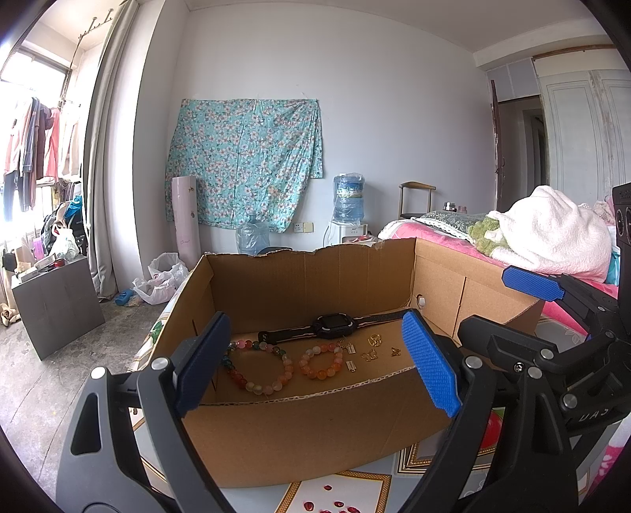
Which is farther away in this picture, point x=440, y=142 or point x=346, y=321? point x=440, y=142
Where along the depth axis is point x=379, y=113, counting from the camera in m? 1.91 m
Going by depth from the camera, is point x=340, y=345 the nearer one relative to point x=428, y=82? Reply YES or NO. YES
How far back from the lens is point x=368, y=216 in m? 2.20 m
